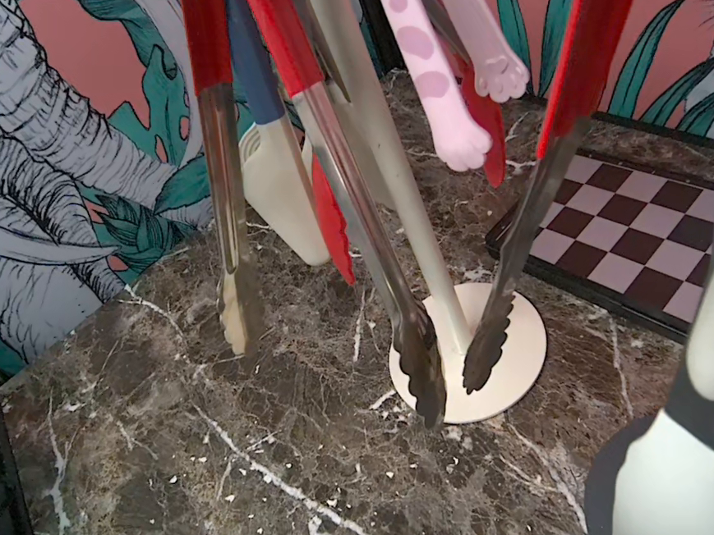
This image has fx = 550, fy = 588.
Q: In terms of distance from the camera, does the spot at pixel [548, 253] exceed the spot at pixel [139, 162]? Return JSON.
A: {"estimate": false}
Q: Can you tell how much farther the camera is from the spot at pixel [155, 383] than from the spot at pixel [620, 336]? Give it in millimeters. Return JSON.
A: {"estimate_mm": 163}
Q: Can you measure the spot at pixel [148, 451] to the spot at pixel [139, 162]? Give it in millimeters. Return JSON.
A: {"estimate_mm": 378}
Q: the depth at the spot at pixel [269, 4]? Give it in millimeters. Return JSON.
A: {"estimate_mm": 228}
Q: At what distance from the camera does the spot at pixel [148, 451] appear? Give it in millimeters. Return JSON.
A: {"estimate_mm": 547}
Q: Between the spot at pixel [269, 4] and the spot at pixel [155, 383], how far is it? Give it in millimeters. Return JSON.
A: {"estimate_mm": 475}
